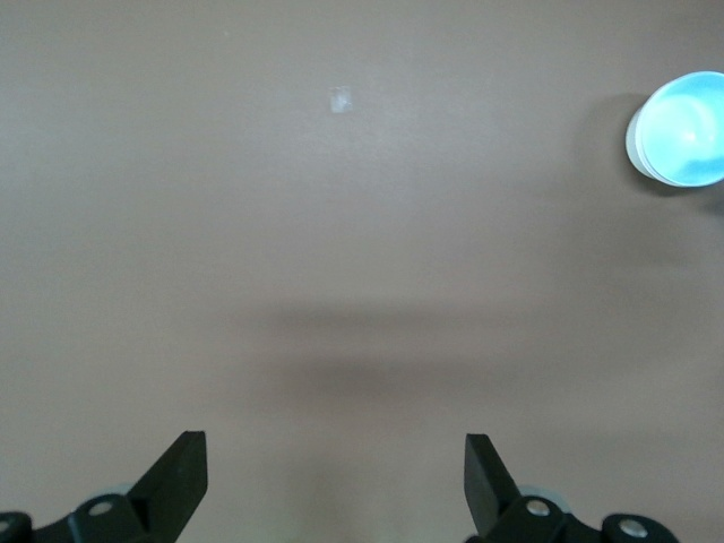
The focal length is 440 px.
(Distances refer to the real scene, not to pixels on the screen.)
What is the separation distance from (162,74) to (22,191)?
0.813 ft

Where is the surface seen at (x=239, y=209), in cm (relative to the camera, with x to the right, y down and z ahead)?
(-16.3, -8.6, 56.6)

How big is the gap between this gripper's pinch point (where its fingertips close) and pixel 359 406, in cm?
45.2

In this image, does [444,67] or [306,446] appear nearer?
[444,67]

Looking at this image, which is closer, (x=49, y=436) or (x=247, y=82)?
(x=247, y=82)

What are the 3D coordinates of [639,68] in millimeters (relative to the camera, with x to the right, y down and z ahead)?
(324, -246, 514)

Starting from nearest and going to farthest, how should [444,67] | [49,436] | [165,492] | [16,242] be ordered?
[165,492]
[444,67]
[16,242]
[49,436]

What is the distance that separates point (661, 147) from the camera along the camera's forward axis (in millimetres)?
511

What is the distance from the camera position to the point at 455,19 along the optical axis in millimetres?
515

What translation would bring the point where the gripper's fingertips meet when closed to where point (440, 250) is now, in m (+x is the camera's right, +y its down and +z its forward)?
(0.106, -0.095, 0.396)

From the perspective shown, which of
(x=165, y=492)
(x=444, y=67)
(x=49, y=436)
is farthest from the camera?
(x=49, y=436)

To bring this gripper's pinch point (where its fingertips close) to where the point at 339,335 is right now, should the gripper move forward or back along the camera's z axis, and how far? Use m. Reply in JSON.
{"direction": "forward", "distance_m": 0.422}

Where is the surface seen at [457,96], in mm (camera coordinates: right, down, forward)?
(112, -218, 529)

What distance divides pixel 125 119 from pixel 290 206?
9.34 inches

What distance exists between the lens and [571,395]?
583mm

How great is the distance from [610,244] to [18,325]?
2.635 ft

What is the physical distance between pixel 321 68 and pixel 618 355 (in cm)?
52.7

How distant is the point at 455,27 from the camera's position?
517 mm

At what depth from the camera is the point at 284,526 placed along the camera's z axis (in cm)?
63.9

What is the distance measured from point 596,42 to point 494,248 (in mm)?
267

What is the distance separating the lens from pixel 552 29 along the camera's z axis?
0.512m

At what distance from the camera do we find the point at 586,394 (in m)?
0.582

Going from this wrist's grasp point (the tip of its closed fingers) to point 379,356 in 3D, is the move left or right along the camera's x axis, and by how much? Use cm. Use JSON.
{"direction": "right", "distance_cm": 2.9}

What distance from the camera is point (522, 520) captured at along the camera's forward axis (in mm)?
100

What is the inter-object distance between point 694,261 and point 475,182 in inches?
11.54

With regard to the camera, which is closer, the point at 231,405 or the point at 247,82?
the point at 247,82

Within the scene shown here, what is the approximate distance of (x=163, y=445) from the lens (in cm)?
62.7
